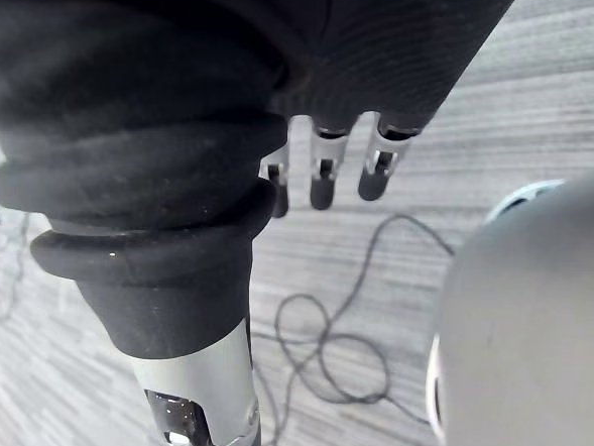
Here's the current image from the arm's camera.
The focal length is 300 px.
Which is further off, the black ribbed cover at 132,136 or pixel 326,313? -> pixel 326,313
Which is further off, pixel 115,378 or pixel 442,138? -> pixel 115,378
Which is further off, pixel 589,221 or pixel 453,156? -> pixel 453,156
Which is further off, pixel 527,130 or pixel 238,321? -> pixel 527,130
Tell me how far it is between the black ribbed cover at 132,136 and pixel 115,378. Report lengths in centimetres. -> 134.0 centimeters
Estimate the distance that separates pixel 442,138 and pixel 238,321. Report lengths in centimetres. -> 65.2 centimeters
